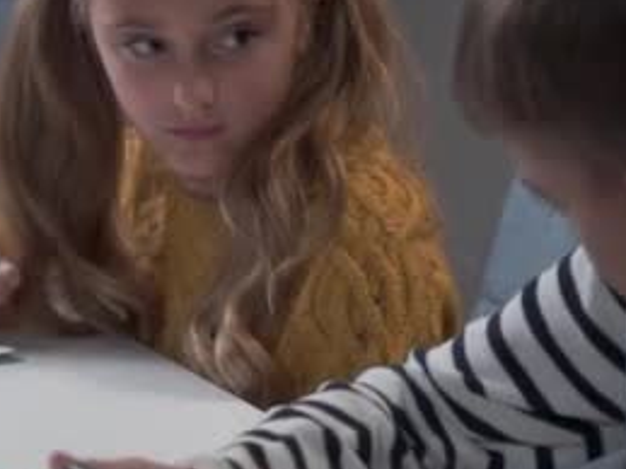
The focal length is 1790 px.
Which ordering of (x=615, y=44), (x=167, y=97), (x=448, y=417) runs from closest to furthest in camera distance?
(x=615, y=44) → (x=448, y=417) → (x=167, y=97)

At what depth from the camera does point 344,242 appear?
1.31 meters

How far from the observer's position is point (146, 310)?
141 cm

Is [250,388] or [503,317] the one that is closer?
[503,317]

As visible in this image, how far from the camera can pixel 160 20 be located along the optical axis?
1.25 metres

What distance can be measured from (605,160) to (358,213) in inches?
23.0

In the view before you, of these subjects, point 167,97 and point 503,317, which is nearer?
point 503,317

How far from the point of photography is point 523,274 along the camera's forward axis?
136 cm

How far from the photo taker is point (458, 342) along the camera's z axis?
40.6 inches

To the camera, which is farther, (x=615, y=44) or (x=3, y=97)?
(x=3, y=97)

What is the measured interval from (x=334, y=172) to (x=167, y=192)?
177 mm

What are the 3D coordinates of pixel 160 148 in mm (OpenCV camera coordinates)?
(-117, -66, 1370)

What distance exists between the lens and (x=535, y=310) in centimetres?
100

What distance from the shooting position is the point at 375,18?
1398 millimetres

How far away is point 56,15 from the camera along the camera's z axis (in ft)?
4.66

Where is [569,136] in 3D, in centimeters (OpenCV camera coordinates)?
(11, -4, 75)

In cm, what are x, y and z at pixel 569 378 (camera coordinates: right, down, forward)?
(14, 8, 99)

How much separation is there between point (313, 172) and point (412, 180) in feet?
0.33

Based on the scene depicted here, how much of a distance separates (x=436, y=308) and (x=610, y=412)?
344 millimetres

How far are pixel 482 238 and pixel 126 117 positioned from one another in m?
1.32

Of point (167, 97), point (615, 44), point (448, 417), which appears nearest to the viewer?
point (615, 44)

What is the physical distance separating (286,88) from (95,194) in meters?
0.19

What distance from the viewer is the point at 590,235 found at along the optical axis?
78 centimetres
